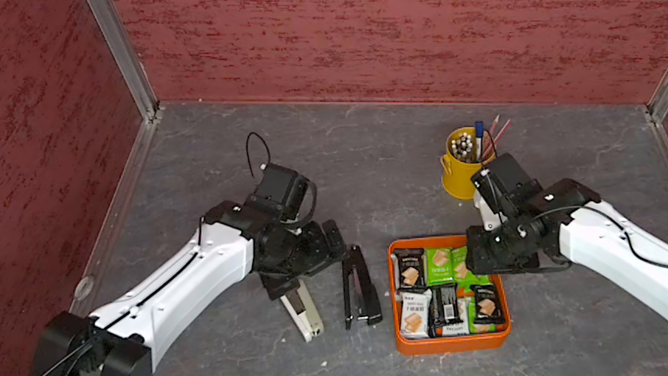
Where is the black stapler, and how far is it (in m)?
(361, 303), 0.908 m
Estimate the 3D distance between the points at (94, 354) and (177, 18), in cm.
78.7
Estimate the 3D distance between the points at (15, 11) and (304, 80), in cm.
56.4
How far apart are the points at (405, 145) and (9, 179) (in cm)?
71.6
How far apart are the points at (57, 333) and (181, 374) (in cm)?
46.7
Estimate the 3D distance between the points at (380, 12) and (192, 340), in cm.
69.9
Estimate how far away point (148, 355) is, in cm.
43.5
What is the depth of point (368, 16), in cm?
109.0
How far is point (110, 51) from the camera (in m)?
1.113
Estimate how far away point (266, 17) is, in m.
1.090
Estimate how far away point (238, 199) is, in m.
1.074
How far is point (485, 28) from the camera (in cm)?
110.5
